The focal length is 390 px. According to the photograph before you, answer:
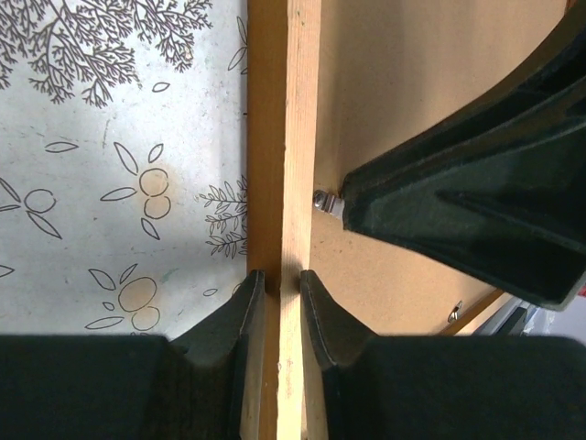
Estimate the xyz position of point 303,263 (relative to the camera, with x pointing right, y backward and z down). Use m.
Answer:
(0.004, -0.149, 0.016)

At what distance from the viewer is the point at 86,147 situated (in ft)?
0.35

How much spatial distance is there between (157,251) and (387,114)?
0.404 ft

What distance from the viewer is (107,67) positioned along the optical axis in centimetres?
10.5

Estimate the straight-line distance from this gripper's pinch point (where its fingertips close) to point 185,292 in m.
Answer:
0.04

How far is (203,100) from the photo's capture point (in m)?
0.13

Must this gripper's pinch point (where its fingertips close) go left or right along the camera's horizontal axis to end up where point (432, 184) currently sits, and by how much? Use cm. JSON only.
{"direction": "right", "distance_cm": 4.9}

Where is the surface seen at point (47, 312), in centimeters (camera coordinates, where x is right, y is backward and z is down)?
(-6.9, -10.9, 2.6)

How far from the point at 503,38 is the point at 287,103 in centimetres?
21.3

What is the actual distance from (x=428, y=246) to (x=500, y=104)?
0.06 m

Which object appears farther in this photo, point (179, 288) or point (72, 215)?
point (179, 288)

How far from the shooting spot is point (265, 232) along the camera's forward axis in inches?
5.69

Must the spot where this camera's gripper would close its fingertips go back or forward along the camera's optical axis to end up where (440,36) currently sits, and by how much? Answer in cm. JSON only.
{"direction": "forward", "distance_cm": 5.7}

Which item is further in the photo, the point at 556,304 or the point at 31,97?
the point at 556,304

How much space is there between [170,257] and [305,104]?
0.223 feet

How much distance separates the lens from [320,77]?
0.15m

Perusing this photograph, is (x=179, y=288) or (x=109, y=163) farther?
(x=179, y=288)

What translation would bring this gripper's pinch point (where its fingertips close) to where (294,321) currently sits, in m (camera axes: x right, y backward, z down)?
(0.004, -0.005, 0.019)

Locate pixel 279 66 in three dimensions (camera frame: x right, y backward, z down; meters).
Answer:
(-0.004, -0.125, -0.049)

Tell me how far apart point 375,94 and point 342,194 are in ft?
0.17

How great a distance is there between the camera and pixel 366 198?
0.14 m

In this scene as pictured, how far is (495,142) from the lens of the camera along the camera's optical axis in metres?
0.12

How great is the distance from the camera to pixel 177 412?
41 millimetres

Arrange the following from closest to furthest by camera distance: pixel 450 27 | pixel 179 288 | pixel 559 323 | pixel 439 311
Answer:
pixel 179 288, pixel 450 27, pixel 439 311, pixel 559 323

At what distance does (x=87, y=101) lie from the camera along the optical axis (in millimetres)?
104

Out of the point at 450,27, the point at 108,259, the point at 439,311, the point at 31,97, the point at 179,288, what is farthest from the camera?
the point at 439,311

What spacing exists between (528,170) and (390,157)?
0.05m
